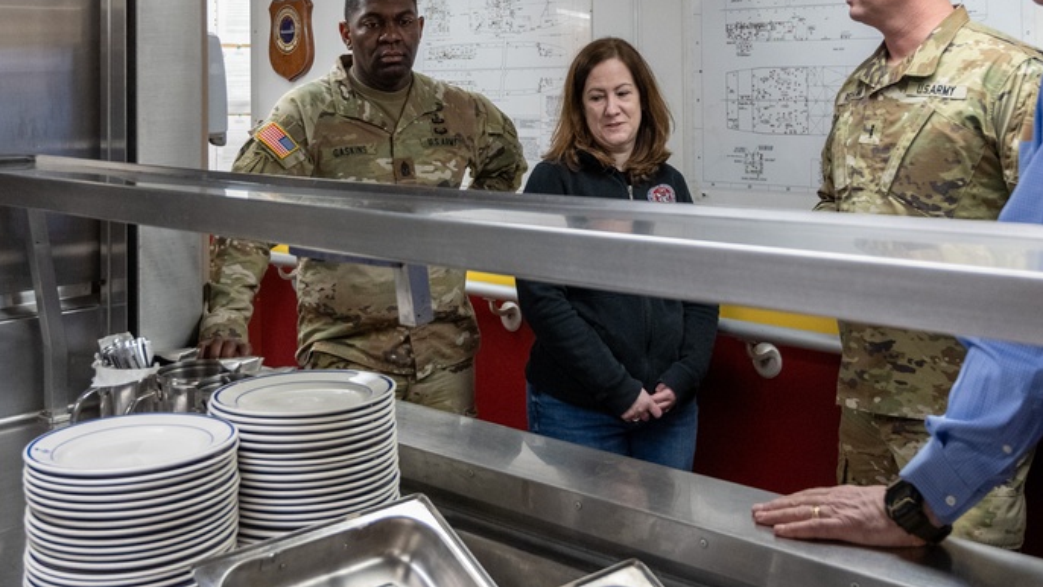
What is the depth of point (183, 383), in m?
1.758
